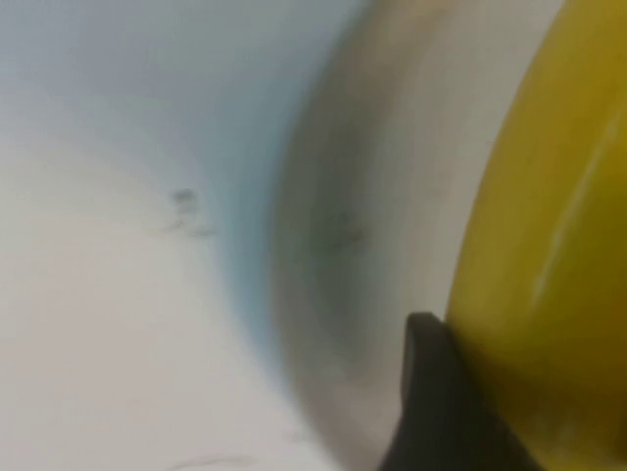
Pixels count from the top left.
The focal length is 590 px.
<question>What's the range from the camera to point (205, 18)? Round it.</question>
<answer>6 inches</answer>
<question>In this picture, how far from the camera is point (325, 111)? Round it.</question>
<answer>7 inches</answer>
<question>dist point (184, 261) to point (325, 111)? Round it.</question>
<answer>2 inches</answer>
